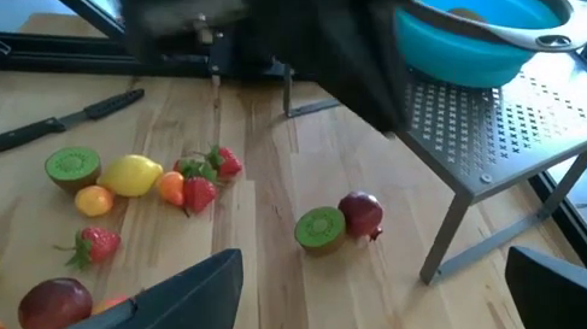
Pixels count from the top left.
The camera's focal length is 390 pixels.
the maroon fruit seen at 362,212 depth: 39.6 cm
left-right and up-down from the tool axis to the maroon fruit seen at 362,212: Right: 0.6 cm / down: 10.2 cm
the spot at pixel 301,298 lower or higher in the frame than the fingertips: Lower
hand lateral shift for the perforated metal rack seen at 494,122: Right: 12.9 cm
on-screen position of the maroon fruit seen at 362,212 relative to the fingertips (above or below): Above
